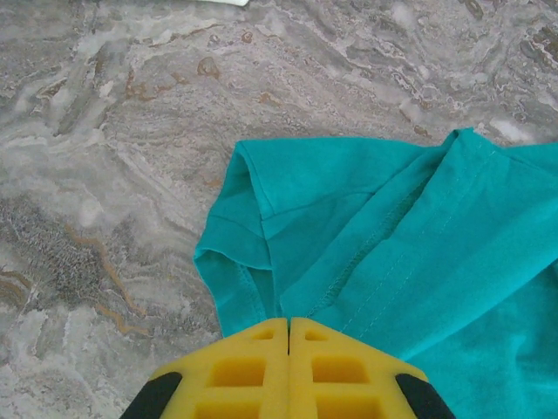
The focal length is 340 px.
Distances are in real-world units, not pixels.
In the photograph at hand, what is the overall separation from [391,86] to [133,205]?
173mm

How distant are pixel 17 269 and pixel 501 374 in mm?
246

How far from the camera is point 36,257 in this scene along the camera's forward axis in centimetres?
17.2

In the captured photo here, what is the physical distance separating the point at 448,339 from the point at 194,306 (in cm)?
12.8

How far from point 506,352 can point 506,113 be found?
14.9cm

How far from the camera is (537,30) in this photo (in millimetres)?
246

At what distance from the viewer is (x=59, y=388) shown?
0.516 feet

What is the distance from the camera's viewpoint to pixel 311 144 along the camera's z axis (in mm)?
181

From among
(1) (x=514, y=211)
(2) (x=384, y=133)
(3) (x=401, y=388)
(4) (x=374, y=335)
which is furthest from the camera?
(2) (x=384, y=133)

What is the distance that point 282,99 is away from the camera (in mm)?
210

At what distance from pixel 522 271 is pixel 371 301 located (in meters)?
0.076

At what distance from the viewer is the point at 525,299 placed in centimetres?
17.9

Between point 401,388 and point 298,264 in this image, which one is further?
point 298,264

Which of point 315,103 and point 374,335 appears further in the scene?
point 315,103

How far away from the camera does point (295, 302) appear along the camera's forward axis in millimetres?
160

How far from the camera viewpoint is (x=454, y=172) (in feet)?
0.600

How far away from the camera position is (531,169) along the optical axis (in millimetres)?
193

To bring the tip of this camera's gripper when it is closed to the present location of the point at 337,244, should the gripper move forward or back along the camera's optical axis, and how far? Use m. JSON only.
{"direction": "forward", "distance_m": 0.077}

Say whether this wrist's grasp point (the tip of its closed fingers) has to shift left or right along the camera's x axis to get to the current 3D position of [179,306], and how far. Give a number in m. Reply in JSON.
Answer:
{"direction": "left", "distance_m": 0.054}

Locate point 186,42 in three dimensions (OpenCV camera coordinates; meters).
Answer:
(-0.061, -0.106, 0.214)

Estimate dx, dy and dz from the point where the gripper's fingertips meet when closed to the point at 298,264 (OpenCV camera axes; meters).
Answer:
(0.006, -0.008, 0.077)

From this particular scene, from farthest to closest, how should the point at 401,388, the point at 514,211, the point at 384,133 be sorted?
the point at 384,133 → the point at 514,211 → the point at 401,388

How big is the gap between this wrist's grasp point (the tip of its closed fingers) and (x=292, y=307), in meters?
0.068

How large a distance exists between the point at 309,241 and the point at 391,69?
0.132 metres

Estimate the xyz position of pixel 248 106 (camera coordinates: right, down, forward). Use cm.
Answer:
(-2.1, -6.2, 20.6)

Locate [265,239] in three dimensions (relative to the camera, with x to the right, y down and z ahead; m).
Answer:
(-0.009, 0.015, 0.173)

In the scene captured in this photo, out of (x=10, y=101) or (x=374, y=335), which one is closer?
(x=374, y=335)
